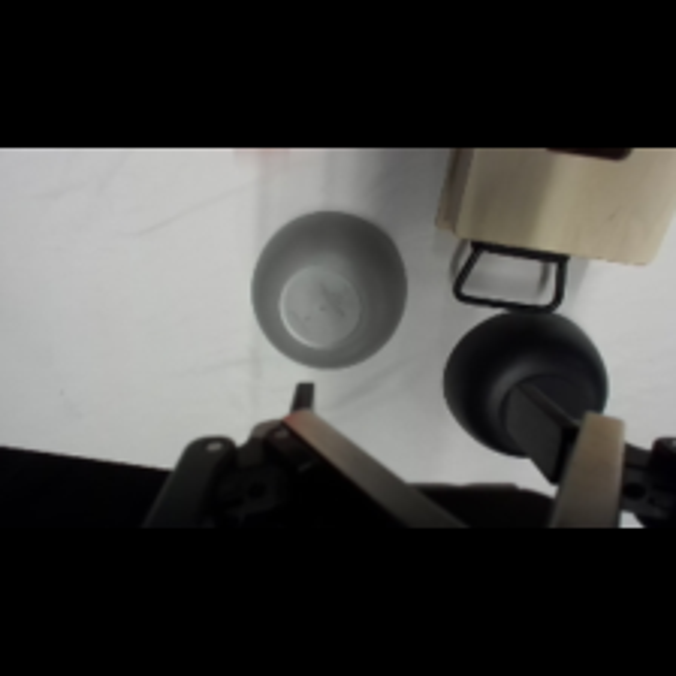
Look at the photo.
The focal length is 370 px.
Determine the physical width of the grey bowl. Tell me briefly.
The span of the grey bowl from edge to edge is 16 centimetres.

